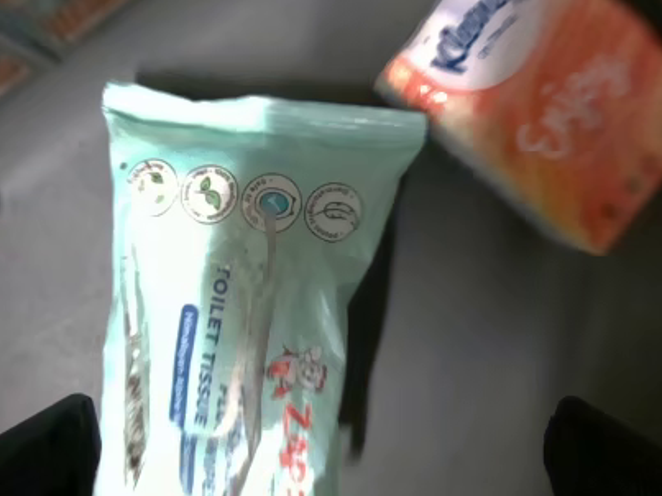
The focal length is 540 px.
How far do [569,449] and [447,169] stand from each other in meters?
0.091

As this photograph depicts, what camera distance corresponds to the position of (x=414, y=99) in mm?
130

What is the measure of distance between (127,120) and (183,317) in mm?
50

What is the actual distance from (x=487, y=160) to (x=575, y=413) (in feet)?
0.217

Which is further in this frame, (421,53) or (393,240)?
(393,240)

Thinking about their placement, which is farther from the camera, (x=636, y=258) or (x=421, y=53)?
(x=636, y=258)

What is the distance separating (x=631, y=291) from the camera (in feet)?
0.543

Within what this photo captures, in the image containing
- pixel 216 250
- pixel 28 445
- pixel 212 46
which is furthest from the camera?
pixel 212 46

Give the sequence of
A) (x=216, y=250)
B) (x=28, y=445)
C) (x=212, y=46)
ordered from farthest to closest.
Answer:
(x=212, y=46)
(x=216, y=250)
(x=28, y=445)

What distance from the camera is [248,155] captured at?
0.127 metres

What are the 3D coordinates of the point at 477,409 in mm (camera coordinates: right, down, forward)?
(46, 51, 169)

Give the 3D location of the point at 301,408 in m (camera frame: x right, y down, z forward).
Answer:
(-0.007, 0.040, 0.133)

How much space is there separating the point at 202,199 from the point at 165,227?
1.2 centimetres

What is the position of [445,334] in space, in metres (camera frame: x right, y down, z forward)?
(0.035, 0.027, 0.166)

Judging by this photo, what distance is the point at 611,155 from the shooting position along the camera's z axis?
0.432 feet

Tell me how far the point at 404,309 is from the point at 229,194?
2.67 inches

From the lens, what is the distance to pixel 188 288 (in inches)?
5.02

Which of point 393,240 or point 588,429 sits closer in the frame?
point 588,429

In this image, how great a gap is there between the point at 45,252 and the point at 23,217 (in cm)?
1.2

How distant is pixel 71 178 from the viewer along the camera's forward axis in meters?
0.156

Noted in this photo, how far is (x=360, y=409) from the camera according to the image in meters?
0.169

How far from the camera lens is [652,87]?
131mm

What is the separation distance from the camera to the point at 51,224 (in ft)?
0.518
